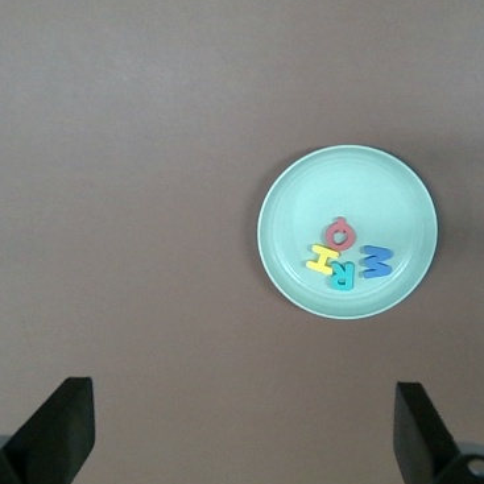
Query: Does the pale mint green plate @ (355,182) lie on the left-hand or right-hand side of the gripper?
Result: Right.
Query: How far does the hand have to reach forward to get level with the pale mint green plate, in cm? No need to be exact.
Result: About 42 centimetres.
Query: Homework: in the wrist camera image, how far above or below the gripper axis is the pale mint green plate, in cm? No need to be exact.
Result: Up: 6 centimetres.
